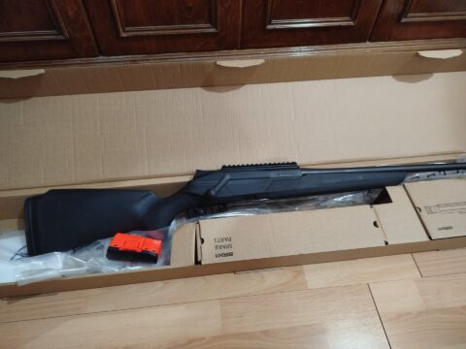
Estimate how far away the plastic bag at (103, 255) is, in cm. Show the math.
Endpoints: (15, 269), (171, 245)
Physical size ≈ 28.5 cm
Apparent size = √((171 − 15)² + (269 − 245)²) = 158 px
Focal length ≈ 320 px
Depth = focal length × physical size ÷ apparent size = 320 × 28.5 ÷ 158 = 57.7 cm
